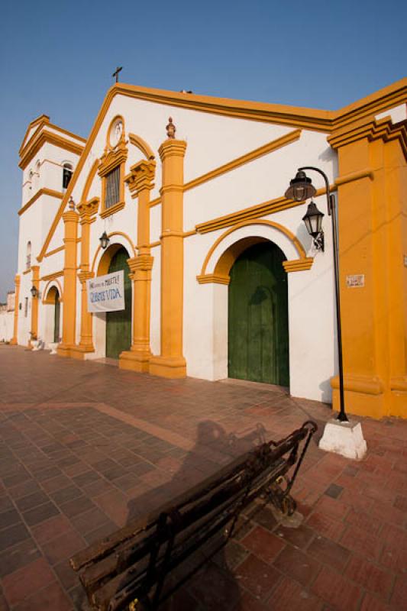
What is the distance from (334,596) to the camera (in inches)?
66.4

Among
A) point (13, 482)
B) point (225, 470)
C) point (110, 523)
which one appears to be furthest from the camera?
point (13, 482)

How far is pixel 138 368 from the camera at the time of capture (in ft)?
28.8

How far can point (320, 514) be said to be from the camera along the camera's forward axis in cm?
237

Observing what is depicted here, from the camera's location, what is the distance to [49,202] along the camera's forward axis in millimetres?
18344

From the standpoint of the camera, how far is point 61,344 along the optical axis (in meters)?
13.1

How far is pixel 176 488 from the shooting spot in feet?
8.93

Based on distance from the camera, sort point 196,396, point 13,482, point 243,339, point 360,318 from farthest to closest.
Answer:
point 243,339
point 196,396
point 360,318
point 13,482

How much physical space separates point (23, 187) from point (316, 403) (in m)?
24.2

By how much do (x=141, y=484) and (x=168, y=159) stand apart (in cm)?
810

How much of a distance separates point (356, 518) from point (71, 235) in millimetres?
13866

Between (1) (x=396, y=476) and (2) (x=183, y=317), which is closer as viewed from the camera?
(1) (x=396, y=476)

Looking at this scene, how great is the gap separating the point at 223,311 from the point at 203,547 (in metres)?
5.86

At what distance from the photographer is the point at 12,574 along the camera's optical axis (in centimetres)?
183

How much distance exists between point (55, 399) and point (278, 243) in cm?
552

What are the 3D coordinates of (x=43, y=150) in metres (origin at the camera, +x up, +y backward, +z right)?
(9.79, -18.75, -10.16)

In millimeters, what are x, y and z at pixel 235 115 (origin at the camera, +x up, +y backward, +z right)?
(4527, -7062, 765)

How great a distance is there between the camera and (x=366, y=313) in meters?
4.71

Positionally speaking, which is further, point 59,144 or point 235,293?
point 59,144

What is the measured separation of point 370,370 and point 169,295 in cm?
504

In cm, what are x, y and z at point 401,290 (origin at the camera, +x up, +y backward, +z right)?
(24, -477, 319)

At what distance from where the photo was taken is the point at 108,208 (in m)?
11.1

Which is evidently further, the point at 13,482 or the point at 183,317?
the point at 183,317
